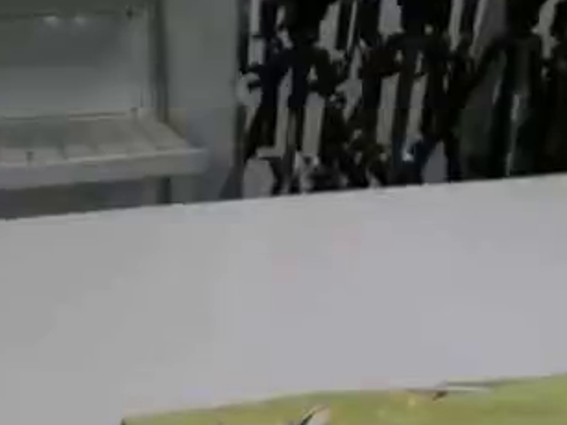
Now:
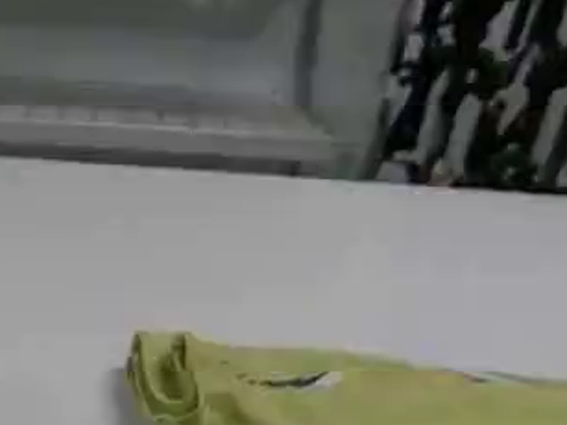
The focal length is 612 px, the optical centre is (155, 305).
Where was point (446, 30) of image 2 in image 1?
[283, 35]
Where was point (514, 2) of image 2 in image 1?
[337, 5]
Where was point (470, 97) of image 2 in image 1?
[313, 94]
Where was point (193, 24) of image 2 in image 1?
[43, 52]
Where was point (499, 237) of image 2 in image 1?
[357, 238]
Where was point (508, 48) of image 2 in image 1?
[339, 47]
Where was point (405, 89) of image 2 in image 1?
[256, 93]
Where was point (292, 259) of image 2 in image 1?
[176, 297]
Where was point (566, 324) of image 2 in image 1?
[424, 318]
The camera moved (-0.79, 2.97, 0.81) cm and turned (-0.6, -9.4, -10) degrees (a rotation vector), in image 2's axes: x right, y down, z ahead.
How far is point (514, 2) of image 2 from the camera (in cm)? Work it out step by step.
Match in image 1: (337, 5)
Lens distortion: small
Corrected for the turn = (337, 5) rotated by (0.6, 9.4, 10) degrees = (509, 23)
Disparity in y = 23 - 2 = 21 px
Pixels from centre = 23 - 305 = -282 px
Depth = (focal length × move down - pixels from centre × move ahead) / disparity = (612 × 2.97 - (-282) × 0.81) / 21 = (1817.64 - (-228.42)) / 21 = 2046.06 / 21 = 97.4 cm
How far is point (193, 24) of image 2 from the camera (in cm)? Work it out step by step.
Match in image 1: (43, 52)
Lens distortion: small
Corrected for the turn = (43, 52) rotated by (0.6, 9.4, 10) degrees = (190, 40)
Disparity in y = 40 - 24 = 16 px
Pixels from centre = 40 - 305 = -265 px
Depth = (focal length × move down - pixels from centre × move ahead) / disparity = (612 × 2.97 - (-265) × 0.81) / 16 = (1817.64 - (-214.65)) / 16 = 2032.29 / 16 = 127.0 cm
